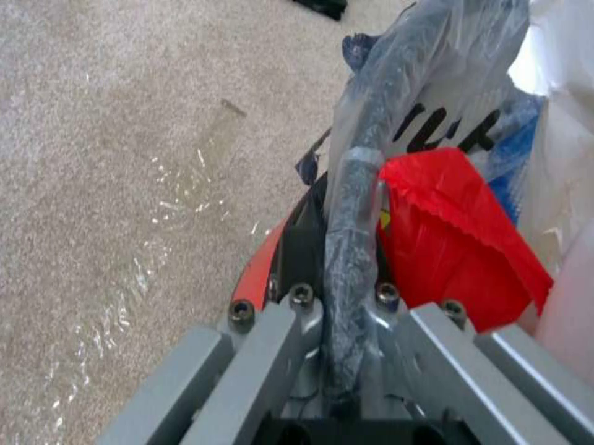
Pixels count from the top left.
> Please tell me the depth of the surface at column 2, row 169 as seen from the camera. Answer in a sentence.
It's about 337 mm away.
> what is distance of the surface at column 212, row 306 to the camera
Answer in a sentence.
I'd say 362 mm.
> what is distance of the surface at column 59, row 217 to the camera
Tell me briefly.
Looks like 339 mm.
